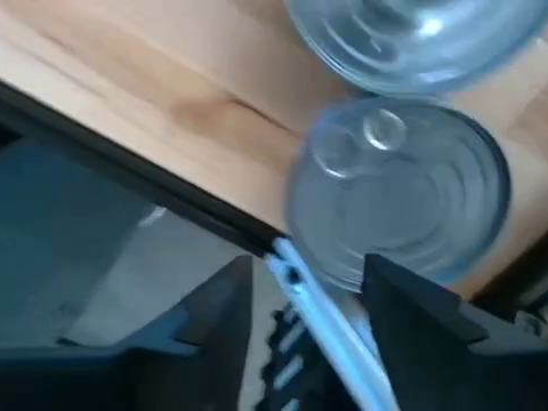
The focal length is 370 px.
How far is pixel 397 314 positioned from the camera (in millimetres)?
81

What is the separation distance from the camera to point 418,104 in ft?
0.415

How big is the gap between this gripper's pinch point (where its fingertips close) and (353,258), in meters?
0.051

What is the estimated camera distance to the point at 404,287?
0.081 m

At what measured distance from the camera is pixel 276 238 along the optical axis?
0.652 feet

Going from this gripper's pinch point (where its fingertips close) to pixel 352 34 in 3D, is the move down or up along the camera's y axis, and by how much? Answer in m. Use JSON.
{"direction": "up", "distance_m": 0.076}

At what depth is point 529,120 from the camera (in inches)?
6.05

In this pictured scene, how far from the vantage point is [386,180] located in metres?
0.141

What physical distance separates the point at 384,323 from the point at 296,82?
109 mm

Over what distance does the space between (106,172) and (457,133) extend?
0.165 m

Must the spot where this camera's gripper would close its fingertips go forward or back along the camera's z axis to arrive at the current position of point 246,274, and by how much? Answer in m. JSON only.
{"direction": "back", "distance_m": 0.019}

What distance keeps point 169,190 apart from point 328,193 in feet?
0.294

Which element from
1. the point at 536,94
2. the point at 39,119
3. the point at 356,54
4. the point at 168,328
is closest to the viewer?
the point at 168,328

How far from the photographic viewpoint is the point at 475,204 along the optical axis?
0.139m

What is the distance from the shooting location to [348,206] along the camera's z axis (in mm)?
149

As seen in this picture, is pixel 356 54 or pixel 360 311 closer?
pixel 356 54

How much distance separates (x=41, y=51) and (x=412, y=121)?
0.537ft

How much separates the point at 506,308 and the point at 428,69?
0.423 ft

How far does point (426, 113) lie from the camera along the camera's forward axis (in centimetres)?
12.8

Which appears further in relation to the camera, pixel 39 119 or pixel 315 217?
pixel 39 119

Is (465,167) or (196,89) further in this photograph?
(196,89)

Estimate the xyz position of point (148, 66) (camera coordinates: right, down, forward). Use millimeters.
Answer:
(-55, -62, 165)

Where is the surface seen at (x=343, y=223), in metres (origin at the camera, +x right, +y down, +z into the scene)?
(0.028, 0.007, 0.152)

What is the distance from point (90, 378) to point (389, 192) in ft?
0.415

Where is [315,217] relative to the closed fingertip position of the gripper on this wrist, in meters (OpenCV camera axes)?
(0.005, -0.014, 0.045)

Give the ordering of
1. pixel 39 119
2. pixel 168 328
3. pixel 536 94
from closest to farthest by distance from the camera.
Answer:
pixel 168 328
pixel 536 94
pixel 39 119

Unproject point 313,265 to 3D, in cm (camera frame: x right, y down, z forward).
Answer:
(1.7, 2.6, 16.0)
